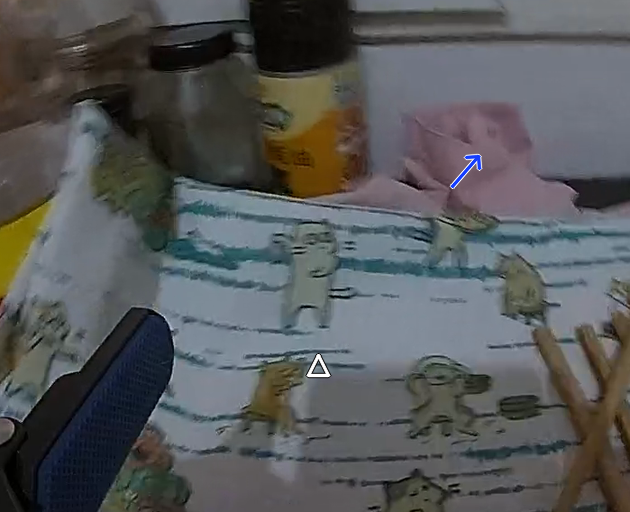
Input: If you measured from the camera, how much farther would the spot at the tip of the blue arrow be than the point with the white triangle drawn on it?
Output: Approximately 5.3 cm.
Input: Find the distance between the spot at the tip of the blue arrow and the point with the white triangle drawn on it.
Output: Looks like 14.4 cm.
